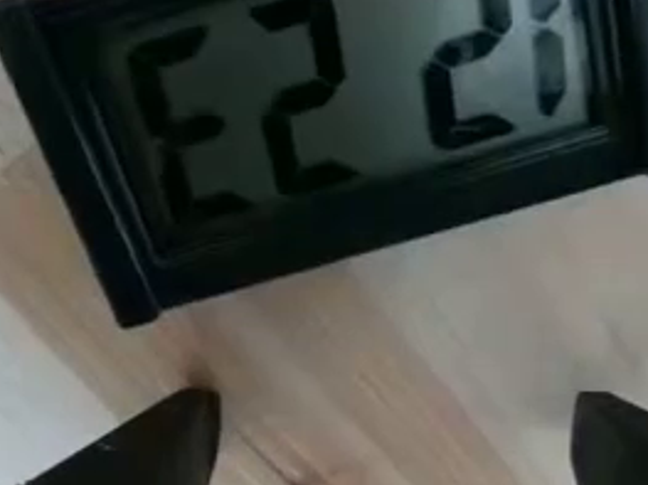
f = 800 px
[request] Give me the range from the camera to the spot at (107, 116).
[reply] ~3.0 inches
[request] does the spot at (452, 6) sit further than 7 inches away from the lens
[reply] No
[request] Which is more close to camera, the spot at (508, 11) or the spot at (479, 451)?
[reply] The spot at (508, 11)
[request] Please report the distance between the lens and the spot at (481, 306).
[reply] ~3.7 inches
